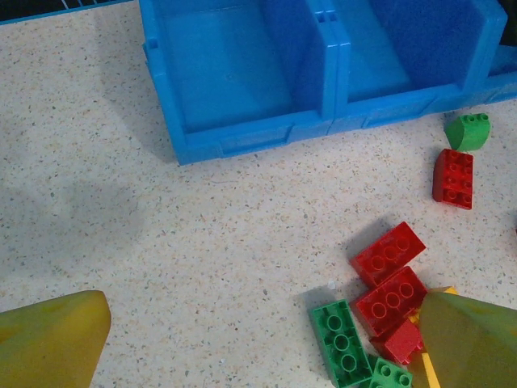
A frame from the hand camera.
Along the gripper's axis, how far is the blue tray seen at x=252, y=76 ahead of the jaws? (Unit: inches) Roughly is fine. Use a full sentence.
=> The approach depth from the fingertips to the blue tray seen at x=252, y=76 is about 13in.
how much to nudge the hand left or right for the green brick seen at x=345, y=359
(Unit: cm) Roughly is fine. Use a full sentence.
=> To be in line with the green brick seen at x=345, y=359, the fingertips should slide 7cm right.
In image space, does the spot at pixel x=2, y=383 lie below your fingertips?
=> Yes.
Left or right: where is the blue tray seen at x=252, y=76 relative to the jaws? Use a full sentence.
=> The blue tray seen at x=252, y=76 lies to the gripper's left.
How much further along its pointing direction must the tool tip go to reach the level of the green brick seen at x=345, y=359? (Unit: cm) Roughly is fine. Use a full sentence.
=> The approach-axis offset between the TCP and the green brick seen at x=345, y=359 is 11cm.
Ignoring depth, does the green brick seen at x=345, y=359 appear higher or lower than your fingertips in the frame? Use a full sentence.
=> The green brick seen at x=345, y=359 is lower in the frame.
